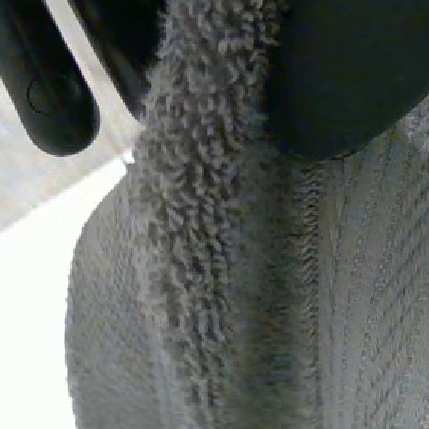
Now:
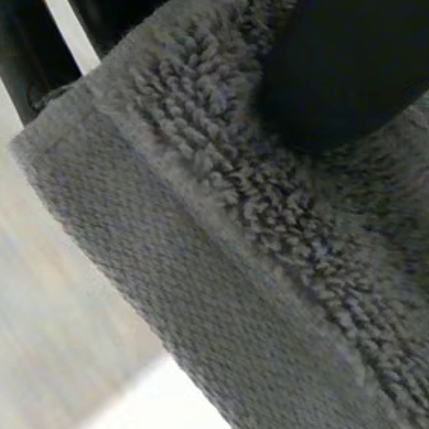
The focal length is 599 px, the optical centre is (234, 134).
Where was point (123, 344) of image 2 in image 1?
out of view
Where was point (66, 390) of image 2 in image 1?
out of view
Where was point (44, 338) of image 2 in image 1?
out of view
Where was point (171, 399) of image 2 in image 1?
out of view
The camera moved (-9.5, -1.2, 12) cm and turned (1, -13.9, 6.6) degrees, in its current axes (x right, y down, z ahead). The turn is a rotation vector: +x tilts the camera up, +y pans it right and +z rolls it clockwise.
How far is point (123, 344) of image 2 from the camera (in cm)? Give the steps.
Match in image 1: out of view, so can't triangulate
Depth ≈ 58.7 cm
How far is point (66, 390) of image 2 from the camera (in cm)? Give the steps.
Match in image 1: out of view, so can't triangulate
Depth ≈ 57.2 cm
